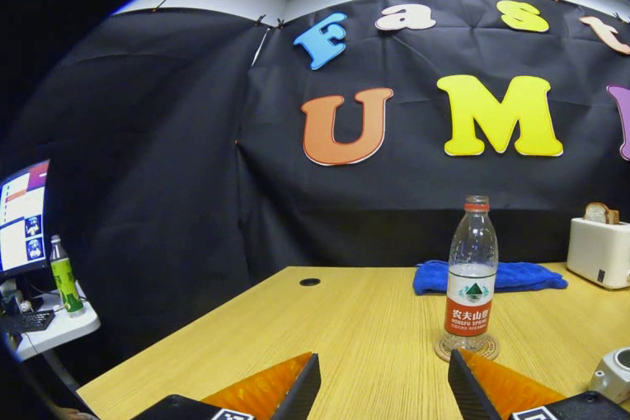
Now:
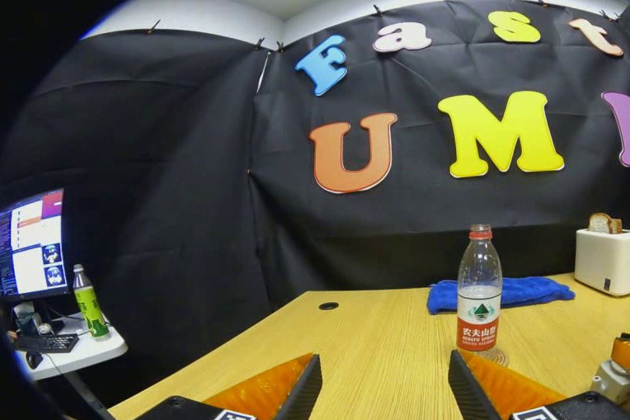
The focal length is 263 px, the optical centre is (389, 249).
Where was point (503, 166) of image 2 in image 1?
[500, 147]
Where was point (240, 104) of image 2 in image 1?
[233, 77]
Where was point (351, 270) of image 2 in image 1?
[335, 245]
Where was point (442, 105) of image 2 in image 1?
[441, 83]
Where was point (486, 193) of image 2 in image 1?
[481, 173]
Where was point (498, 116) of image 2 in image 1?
[498, 98]
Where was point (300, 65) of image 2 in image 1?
[298, 40]
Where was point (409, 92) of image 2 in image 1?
[408, 69]
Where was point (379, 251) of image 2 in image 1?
[365, 228]
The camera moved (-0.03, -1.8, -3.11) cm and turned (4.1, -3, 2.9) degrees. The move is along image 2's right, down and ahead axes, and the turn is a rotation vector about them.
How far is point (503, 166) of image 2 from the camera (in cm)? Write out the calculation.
Match in image 1: (500, 147)
Lens distortion: too large to triangulate
Estimated depth ≈ 64.2 cm
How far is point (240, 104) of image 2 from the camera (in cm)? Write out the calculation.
Match in image 1: (233, 77)
Lens distortion: too large to triangulate
Estimated depth ≈ 74.4 cm
